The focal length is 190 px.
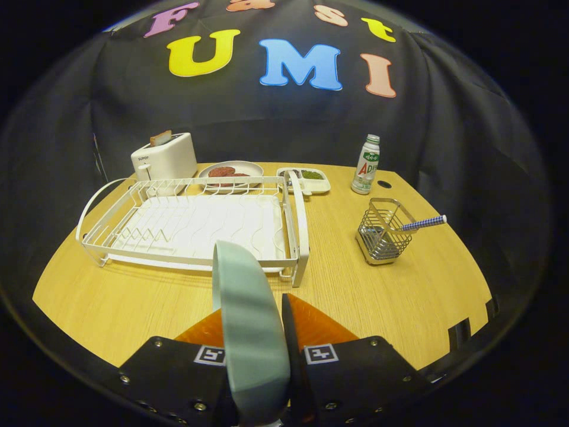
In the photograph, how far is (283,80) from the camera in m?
0.628

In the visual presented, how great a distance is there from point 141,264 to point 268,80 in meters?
0.846

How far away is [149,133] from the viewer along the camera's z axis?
2.119ft

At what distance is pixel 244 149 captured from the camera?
79.8 centimetres

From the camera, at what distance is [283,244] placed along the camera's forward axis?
14.51 inches

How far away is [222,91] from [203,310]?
0.850m

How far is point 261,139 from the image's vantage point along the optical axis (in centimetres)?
78.3

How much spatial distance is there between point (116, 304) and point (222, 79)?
2.966 feet

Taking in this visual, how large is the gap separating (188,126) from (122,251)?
692mm

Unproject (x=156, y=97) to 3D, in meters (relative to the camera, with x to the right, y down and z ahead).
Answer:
(-0.537, -0.593, 0.550)

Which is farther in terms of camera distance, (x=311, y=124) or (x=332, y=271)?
(x=311, y=124)

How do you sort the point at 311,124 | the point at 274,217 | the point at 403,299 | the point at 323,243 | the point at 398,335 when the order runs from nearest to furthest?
1. the point at 398,335
2. the point at 403,299
3. the point at 323,243
4. the point at 274,217
5. the point at 311,124

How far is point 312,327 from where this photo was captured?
0.287 feet

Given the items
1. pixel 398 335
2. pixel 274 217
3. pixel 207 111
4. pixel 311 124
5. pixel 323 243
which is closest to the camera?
pixel 398 335

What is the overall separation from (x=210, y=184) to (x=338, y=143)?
0.644 m

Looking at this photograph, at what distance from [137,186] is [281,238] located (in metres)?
0.409

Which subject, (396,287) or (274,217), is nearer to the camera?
(396,287)

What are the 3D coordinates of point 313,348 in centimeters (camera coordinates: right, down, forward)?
(1.4, 6.5, 6.2)

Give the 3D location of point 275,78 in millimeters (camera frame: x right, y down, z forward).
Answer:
(-22, -646, 617)

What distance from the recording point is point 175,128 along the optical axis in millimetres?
672

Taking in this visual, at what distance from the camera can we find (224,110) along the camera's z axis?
2.215 feet

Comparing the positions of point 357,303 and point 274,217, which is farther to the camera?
point 274,217

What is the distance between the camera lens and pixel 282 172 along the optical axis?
64.6 centimetres
